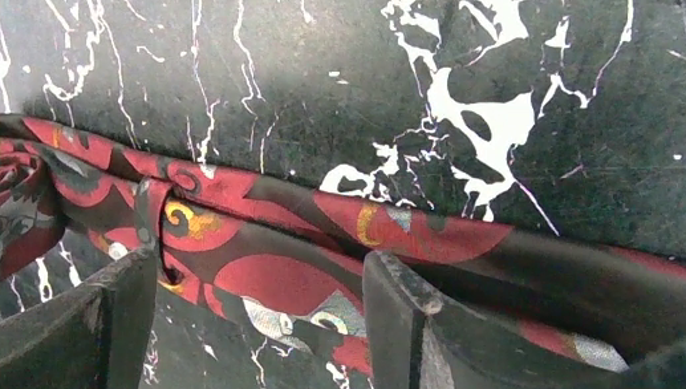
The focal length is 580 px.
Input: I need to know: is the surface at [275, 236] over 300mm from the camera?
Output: no
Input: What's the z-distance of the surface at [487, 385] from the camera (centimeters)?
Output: The camera is separated from the surface at [487, 385] by 6cm.
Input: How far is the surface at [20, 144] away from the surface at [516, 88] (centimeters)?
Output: The direct distance between the surface at [20, 144] and the surface at [516, 88] works out to 21cm.
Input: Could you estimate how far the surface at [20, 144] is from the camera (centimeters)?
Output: Along the camera's viewing axis, the surface at [20, 144] is 24cm out.
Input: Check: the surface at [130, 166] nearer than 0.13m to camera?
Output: no
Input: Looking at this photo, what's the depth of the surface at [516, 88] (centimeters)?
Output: From the lens, the surface at [516, 88] is about 14cm away.
